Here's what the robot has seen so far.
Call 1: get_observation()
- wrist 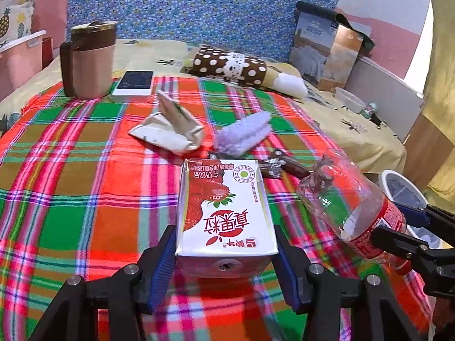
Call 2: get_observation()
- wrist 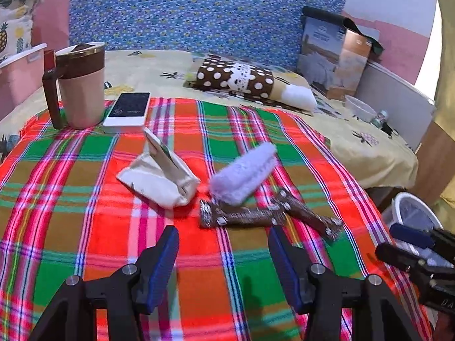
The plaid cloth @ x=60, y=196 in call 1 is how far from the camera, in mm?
~148 mm
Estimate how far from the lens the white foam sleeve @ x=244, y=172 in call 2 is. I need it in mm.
~220 mm
